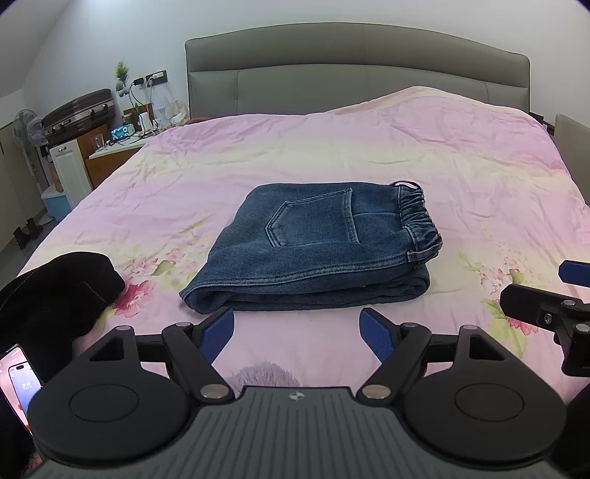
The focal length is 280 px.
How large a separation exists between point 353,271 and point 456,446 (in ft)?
0.95

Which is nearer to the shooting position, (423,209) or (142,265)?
(423,209)

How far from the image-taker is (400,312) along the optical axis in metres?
0.33

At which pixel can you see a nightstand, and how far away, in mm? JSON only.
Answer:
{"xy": [114, 147], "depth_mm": 1312}

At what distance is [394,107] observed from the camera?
3.134 feet

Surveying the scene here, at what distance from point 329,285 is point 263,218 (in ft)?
0.58

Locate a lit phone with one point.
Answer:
(18, 380)

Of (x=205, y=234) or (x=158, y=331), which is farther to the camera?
(x=205, y=234)

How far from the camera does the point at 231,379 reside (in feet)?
0.89

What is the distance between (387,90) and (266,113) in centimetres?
58.5

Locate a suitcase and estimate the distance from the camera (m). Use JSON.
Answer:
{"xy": [79, 109], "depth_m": 1.187}

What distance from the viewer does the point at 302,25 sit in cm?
104.5

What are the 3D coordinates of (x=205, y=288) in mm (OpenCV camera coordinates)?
(-114, 53, 330)

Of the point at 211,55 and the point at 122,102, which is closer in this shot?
the point at 211,55

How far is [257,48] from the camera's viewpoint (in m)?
1.13

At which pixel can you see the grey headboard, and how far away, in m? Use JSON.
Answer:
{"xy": [354, 70], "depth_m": 1.090}

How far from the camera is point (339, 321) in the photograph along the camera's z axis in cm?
32.8

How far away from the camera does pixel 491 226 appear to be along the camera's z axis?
0.46m

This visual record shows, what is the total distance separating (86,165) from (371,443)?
1.98m

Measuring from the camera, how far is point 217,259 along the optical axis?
1.183 ft

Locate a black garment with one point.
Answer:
(55,291)

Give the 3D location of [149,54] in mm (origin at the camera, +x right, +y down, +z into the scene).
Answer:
(-945, -1246, 1269)
